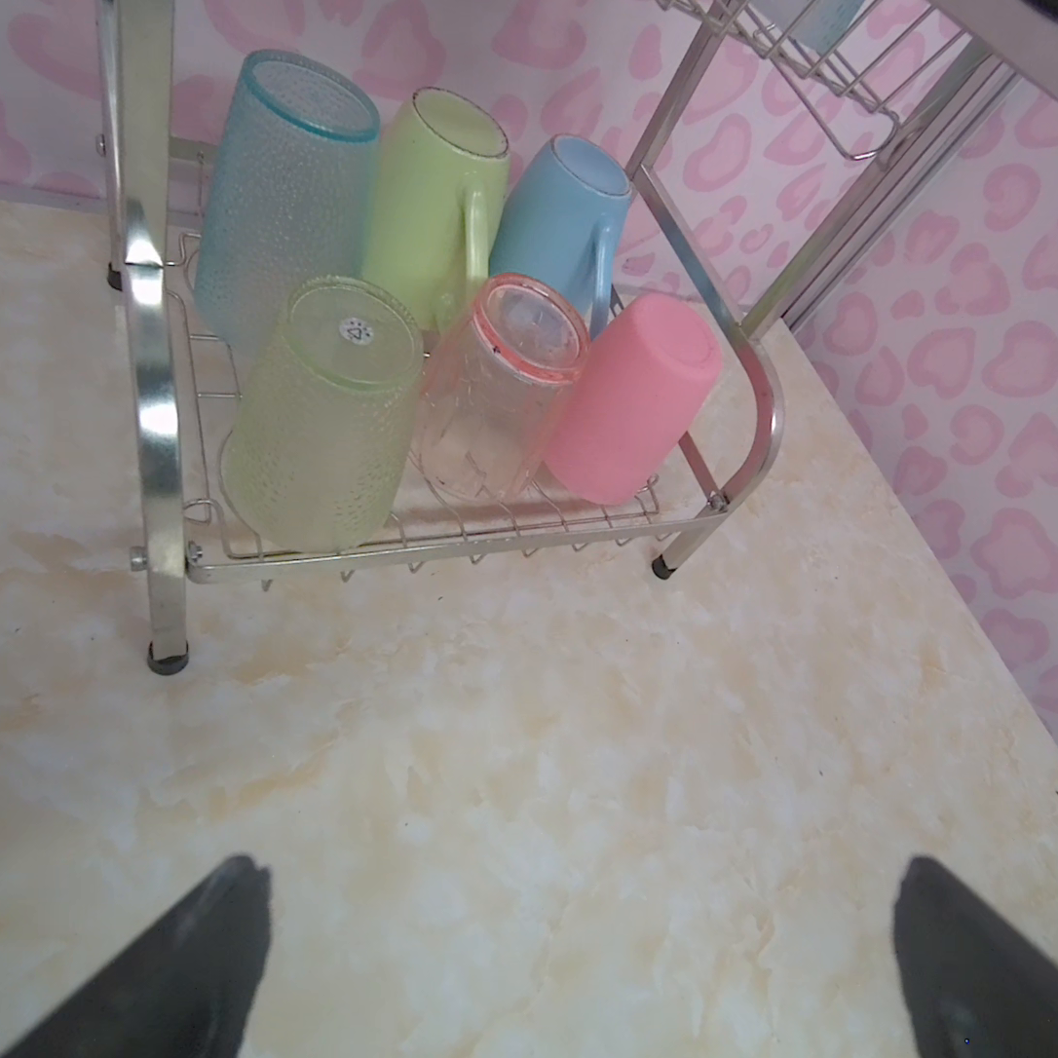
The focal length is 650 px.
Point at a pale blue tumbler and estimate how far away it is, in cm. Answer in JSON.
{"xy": [297, 159], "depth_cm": 27.7}
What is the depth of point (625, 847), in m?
0.35
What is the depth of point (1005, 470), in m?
0.69
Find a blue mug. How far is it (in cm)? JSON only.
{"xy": [563, 215], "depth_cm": 39.5}
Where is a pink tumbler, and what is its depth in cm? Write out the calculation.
Pixel: (654, 361)
Endpoints: (578, 494), (687, 305)
Apparent size = √((687 - 578)² + (494 - 305)²) = 218 px
True size ≈ 11.9 cm
Distance from the camera = focal length · true size / apparent size = 650 · 11.9 / 218 = 35.5 cm
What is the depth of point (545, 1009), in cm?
29.6
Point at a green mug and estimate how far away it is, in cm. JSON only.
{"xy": [439, 191], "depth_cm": 34.9}
